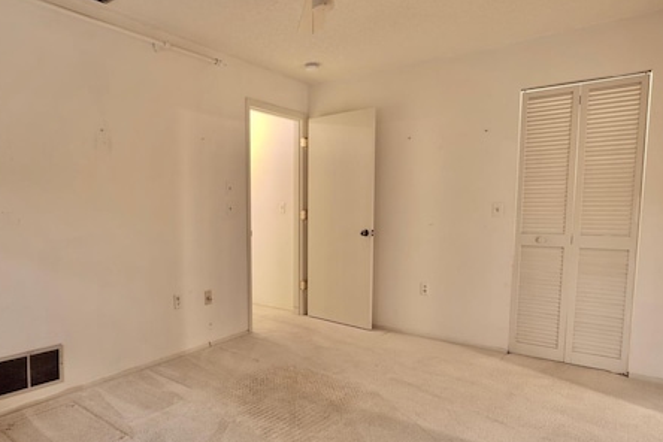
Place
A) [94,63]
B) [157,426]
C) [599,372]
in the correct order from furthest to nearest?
1. [599,372]
2. [94,63]
3. [157,426]

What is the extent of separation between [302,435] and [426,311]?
2.05 m

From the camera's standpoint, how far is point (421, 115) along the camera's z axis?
390cm

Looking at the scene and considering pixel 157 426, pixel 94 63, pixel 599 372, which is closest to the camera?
pixel 157 426

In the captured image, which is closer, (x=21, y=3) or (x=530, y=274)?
(x=21, y=3)

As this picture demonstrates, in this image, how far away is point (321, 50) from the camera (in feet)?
11.4

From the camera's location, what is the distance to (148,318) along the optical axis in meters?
2.97

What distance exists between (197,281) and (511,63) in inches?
117

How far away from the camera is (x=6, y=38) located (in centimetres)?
225

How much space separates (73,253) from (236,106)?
71.8 inches

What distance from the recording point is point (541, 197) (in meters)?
3.43

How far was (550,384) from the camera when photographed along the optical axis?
2.96m

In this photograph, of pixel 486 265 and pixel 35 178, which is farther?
pixel 486 265

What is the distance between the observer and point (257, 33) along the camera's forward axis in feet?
10.1

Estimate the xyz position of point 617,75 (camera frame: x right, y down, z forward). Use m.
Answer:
(1.90, -0.97, 3.17)

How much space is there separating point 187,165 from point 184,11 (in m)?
1.07

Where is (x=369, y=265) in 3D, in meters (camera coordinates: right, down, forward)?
(0.34, 0.42, 4.03)

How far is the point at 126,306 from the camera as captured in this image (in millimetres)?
2820

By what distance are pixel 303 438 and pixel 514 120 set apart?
110 inches

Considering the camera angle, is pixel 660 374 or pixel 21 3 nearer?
pixel 21 3

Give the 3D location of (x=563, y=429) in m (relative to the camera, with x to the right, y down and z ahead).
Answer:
(1.23, 1.12, 2.37)

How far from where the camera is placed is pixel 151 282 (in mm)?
2984

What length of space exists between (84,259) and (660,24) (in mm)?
3984
